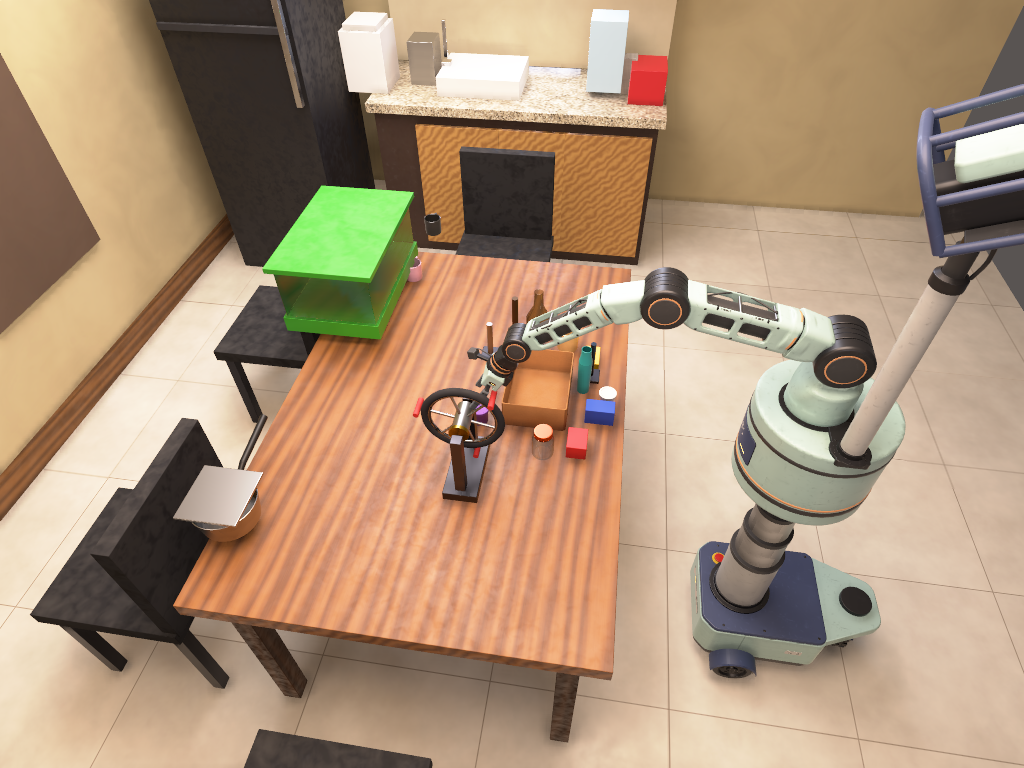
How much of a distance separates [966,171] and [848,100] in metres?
3.41

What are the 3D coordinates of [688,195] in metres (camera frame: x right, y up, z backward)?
(1.189, 1.270, -4.379)

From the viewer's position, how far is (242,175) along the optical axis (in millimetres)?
3487

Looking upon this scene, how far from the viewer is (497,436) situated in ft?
5.79

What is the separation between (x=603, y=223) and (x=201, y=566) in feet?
9.13

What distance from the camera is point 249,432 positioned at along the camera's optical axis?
301.0 centimetres

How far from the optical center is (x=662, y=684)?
2208mm

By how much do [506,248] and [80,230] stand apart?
1.95m

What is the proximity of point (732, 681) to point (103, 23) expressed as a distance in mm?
3833

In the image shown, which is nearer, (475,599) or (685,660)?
(475,599)

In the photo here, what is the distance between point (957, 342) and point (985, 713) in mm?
1968

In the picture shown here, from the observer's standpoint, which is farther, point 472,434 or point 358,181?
point 358,181

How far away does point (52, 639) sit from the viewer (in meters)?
2.34

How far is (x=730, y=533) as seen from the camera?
8.577 feet

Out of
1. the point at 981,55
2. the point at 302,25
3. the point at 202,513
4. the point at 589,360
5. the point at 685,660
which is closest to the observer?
the point at 202,513

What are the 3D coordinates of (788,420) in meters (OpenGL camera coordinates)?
(0.650, -0.086, -1.527)

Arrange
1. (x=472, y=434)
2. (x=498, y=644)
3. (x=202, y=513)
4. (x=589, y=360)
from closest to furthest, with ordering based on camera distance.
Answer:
(x=498, y=644), (x=202, y=513), (x=472, y=434), (x=589, y=360)

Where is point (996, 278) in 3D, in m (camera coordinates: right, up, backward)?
(2.815, 0.613, -3.776)

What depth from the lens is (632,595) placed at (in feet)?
7.98

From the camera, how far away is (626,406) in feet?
10.18

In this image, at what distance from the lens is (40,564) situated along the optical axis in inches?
100.24

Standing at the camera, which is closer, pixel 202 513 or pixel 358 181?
pixel 202 513

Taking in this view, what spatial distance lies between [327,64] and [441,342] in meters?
1.90
